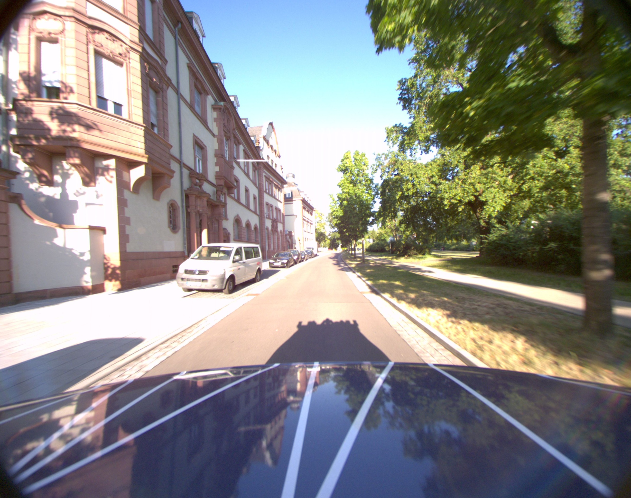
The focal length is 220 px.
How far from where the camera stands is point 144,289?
9769 millimetres

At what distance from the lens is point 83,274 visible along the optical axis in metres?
7.86

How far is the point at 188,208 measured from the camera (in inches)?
529

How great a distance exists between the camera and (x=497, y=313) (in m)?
6.62

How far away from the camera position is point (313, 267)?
19.4 metres

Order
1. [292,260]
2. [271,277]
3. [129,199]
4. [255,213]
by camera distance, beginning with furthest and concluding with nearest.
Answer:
1. [255,213]
2. [292,260]
3. [271,277]
4. [129,199]

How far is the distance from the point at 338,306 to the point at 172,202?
34.4 ft

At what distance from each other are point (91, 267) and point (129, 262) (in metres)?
1.14

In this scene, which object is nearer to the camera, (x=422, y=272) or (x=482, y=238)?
(x=482, y=238)

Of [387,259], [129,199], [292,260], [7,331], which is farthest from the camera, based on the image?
[387,259]

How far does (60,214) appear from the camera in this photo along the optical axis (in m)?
8.20

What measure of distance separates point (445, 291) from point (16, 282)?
1547 cm

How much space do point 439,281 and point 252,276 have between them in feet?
35.4

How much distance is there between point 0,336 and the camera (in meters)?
4.83

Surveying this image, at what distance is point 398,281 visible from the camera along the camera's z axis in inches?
549

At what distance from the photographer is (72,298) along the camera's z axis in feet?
25.4

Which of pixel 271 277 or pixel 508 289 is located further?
pixel 271 277

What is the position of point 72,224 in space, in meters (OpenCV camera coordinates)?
(-9.11, -1.02, 8.26)

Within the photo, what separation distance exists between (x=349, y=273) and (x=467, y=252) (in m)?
43.3

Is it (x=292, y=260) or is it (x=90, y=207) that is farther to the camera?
(x=292, y=260)

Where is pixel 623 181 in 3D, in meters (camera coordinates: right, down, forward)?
(12.70, -2.90, 9.16)

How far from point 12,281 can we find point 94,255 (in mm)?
1945

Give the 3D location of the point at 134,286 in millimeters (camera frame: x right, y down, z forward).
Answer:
(-7609, 1467, 9272)
